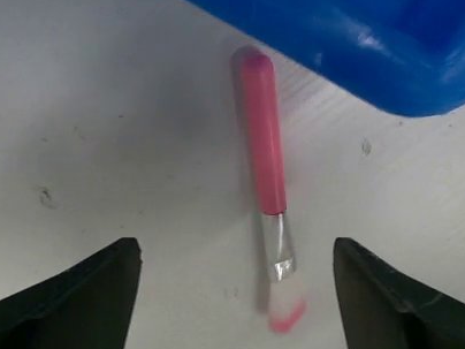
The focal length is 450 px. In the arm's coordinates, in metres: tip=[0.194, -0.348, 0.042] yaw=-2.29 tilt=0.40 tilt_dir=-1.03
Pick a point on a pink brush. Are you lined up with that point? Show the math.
Pink brush: at (287, 306)
Going straight down, the gripper lands at: (226, 203)
Error right in the picture ≈ 0.025 m
Error up in the picture ≈ -0.054 m
Picture right, in the arm's axes = (cos(yaw), sin(yaw)) = (cos(-2.29), sin(-2.29)) = (-0.659, -0.752)
Picture up, in the arm's axes = (-sin(yaw), cos(yaw)) = (0.752, -0.659)
Move = error right × picture right + error up × picture up = 0.025 × (-0.659, -0.752) + (-0.054) × (0.752, -0.659) = (-0.057, 0.017) m
New position = tip + move = (0.194, -0.348) + (-0.057, 0.017) = (0.137, -0.331) m
Distance to move = √((-0.057)² + 0.017²) = 0.059 m
Lined up (within 0.02 m)? 0.059 ≥ 0.02, so no
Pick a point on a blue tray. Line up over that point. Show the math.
Blue tray: at (406, 7)
Going straight down, the gripper lands at: (226, 203)
Error right in the picture ≈ 0.025 m
Error up in the picture ≈ 0.078 m
Picture right, in the arm's axes = (cos(yaw), sin(yaw)) = (cos(-2.29), sin(-2.29)) = (-0.659, -0.752)
Picture up, in the arm's axes = (-sin(yaw), cos(yaw)) = (0.752, -0.659)
Move = error right × picture right + error up × picture up = 0.025 × (-0.659, -0.752) + 0.078 × (0.752, -0.659) = (0.042, -0.070) m
New position = tip + move = (0.194, -0.348) + (0.042, -0.070) = (0.236, -0.418) m
Distance to move = √(0.042² + (-0.070)²) = 0.082 m
Lined up before moving (within 0.02 m)? 0.082 ≥ 0.02, so no
